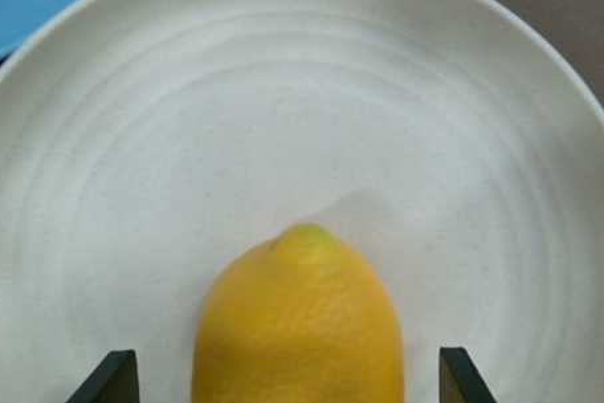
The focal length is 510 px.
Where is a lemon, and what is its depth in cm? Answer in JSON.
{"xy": [300, 370], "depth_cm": 14.0}
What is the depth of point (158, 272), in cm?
17.5
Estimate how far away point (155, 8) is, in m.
0.14
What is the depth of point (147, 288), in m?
0.17
